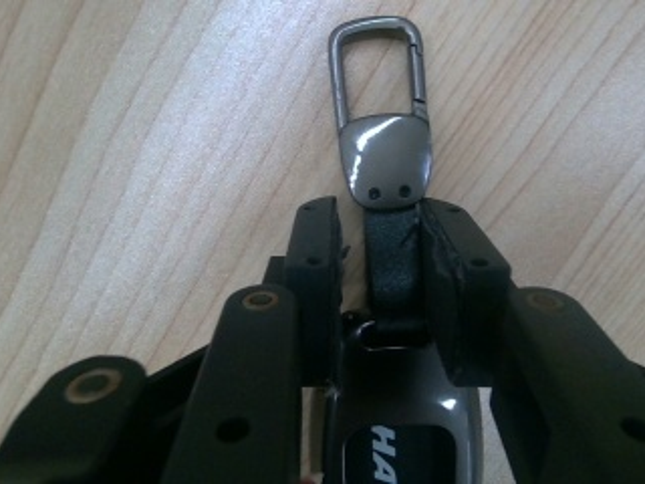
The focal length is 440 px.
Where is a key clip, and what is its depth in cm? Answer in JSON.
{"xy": [383, 140], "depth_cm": 9.0}
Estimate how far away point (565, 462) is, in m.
0.053
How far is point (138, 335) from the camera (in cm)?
11.4
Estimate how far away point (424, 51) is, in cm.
10.3
